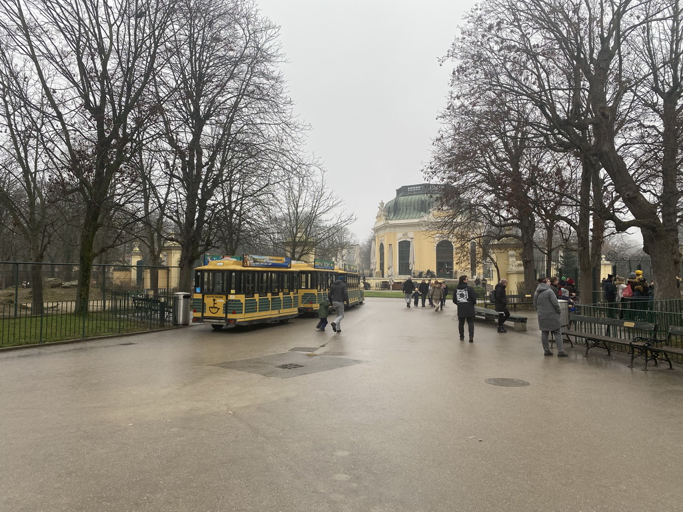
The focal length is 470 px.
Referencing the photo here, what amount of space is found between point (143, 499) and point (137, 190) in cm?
1775

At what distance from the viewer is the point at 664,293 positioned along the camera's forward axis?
515 inches

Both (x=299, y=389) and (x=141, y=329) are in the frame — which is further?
(x=141, y=329)

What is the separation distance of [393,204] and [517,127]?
62598 mm

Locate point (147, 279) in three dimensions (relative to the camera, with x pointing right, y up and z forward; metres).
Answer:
(-7.56, -0.89, 18.20)

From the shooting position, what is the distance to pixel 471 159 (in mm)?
21844

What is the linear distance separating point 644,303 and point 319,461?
11.9 meters

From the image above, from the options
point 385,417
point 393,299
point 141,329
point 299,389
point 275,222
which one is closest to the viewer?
point 385,417

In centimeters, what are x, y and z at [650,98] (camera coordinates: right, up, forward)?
(1053, 537, 1595)

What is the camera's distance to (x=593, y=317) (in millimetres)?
11555

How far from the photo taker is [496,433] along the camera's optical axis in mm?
5355

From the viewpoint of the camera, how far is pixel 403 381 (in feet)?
26.4

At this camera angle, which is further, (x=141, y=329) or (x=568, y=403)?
(x=141, y=329)

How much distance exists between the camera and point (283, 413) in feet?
19.9

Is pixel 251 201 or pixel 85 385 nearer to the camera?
pixel 85 385

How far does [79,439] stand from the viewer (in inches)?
200

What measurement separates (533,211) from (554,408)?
13210mm

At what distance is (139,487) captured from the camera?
3.94 m

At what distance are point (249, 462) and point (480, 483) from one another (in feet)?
6.99

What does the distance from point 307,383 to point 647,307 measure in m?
9.85

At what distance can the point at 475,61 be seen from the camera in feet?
52.3

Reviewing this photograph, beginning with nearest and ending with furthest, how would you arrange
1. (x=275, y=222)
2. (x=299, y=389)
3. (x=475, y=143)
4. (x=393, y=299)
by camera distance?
(x=299, y=389), (x=475, y=143), (x=275, y=222), (x=393, y=299)

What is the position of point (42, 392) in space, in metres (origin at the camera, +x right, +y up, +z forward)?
(-4.61, -2.10, 7.22)
